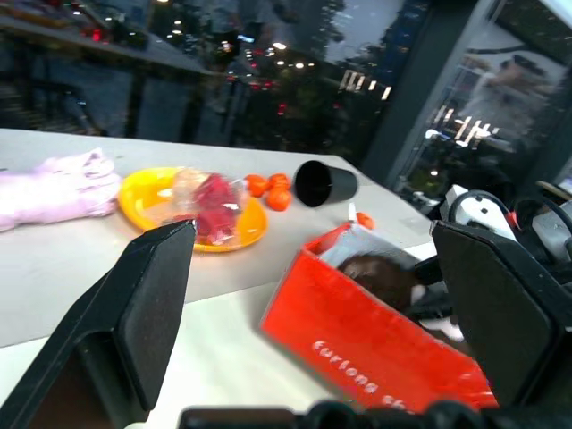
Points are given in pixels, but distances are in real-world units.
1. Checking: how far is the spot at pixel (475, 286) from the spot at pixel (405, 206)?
78.6 cm
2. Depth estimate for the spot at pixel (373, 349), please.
26.6 cm
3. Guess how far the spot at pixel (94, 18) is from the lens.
101.6 cm
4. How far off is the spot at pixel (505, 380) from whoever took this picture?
7.0 cm
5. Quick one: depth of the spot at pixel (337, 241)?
39.6 cm
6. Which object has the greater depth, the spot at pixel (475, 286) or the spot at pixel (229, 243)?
The spot at pixel (229, 243)
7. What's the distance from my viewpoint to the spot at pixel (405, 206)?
83.1 cm
